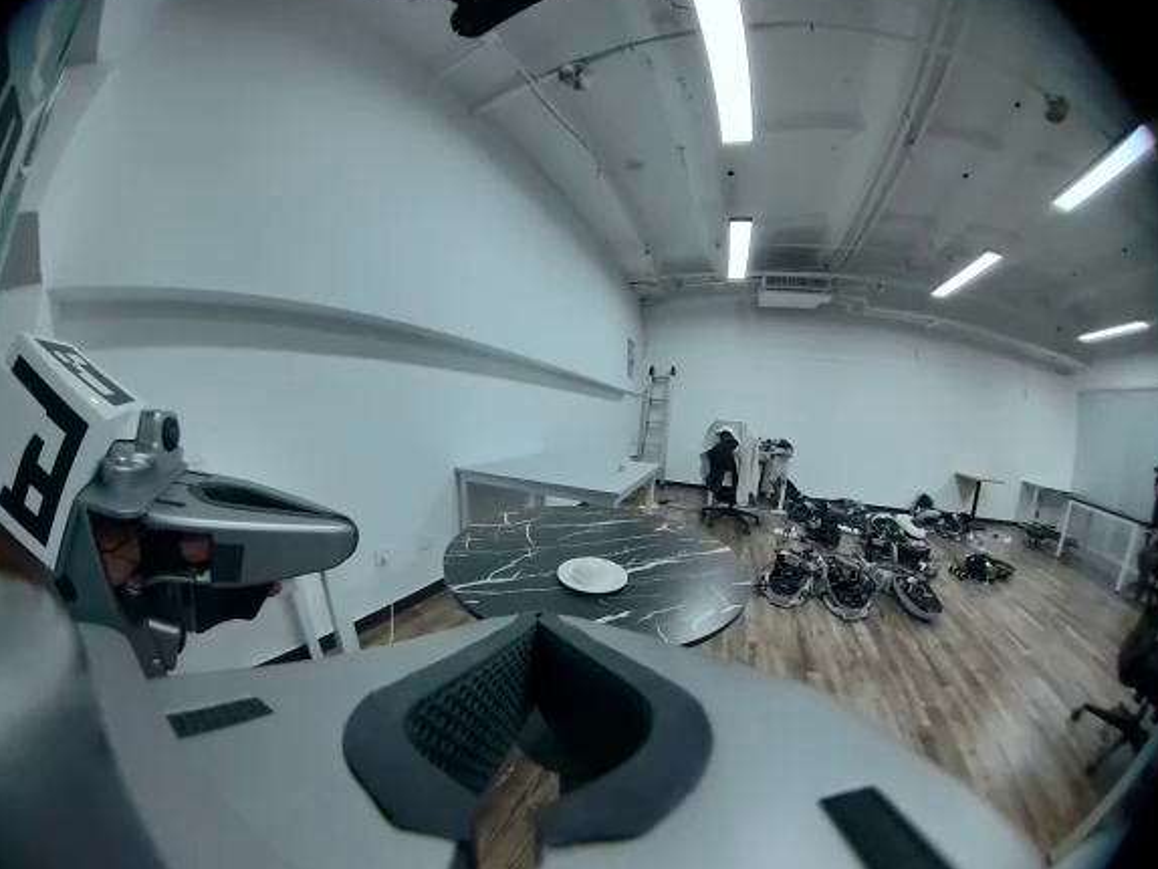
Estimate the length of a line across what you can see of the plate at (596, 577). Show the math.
True size ≈ 15.5 cm
Edges: (557, 576), (626, 576)
Size in pixels = 626 − 557 = 69 px
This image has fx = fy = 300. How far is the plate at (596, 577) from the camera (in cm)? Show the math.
Distance from the camera = focal length × true size / size in pixels = 300 × 15.5 / 69 = 67.4 cm
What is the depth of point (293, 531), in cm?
11.7
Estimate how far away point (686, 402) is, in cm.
444.2
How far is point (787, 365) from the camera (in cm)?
356.8
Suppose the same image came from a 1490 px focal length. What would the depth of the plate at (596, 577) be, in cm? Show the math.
Distance from the camera = focal length × true size / size in pixels = 1490 × 15.5 / 69 = 334.7 cm
